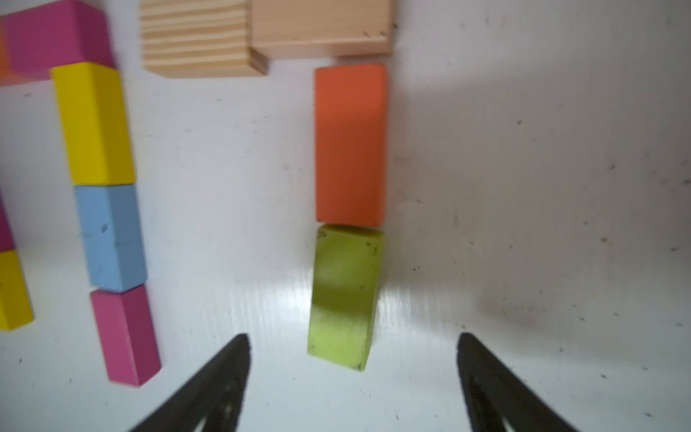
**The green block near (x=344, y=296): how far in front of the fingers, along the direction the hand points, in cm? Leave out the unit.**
2

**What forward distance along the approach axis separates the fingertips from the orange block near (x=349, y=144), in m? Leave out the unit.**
0.04

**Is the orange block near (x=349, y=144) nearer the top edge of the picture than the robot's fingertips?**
yes

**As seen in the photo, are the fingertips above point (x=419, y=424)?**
yes

